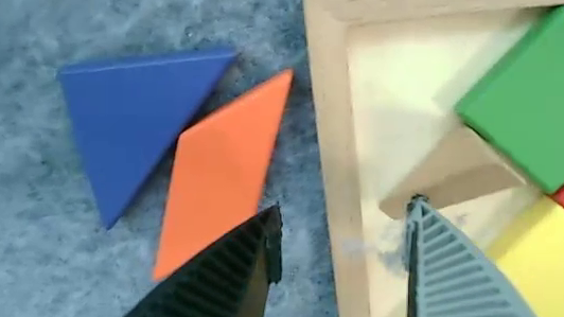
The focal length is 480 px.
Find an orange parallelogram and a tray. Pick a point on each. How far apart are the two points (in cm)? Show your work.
Orange parallelogram: at (225, 174), depth: about 13.0 cm
Tray: at (324, 106), depth: about 12.5 cm
Offset in the image plane: about 3.2 cm
Depth offset = 13.0 - 12.5 = 0.5 cm
Total distance = sqrt(offset in the image plane^2 + depth offset^2) = sqrt(3.2^2 + 0.5^2) = 3.2 cm
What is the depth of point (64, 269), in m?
0.15
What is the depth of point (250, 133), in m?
0.13
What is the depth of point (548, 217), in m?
0.13
